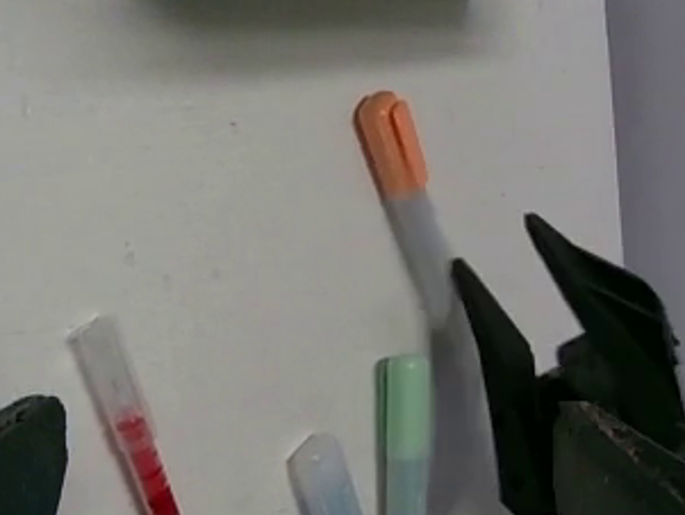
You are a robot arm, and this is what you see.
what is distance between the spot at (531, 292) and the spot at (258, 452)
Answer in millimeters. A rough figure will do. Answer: 298 millimetres
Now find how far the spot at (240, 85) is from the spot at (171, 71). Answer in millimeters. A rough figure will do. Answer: 36 millimetres
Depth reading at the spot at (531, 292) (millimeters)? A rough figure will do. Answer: 575 millimetres
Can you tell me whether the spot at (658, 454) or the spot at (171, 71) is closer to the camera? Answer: the spot at (658, 454)
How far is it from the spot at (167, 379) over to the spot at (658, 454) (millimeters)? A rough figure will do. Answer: 198 millimetres
